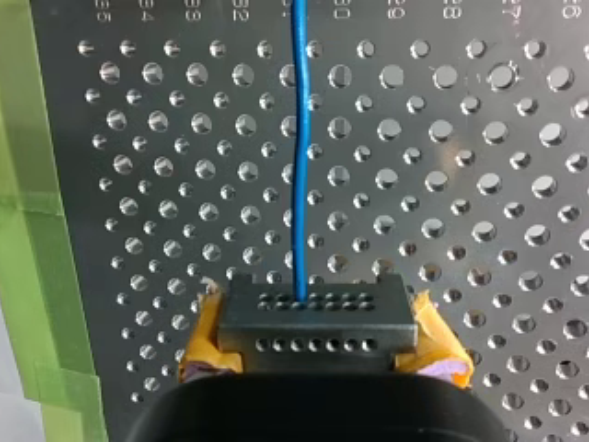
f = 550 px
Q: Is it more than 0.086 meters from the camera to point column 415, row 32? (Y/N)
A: Y
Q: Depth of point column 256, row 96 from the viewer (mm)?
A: 229 millimeters
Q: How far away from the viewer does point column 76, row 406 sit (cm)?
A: 31.7 centimeters
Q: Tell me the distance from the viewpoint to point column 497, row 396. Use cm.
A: 24.8 centimeters
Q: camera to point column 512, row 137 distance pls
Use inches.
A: 8.2 inches
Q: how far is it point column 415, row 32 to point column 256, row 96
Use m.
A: 0.067 meters
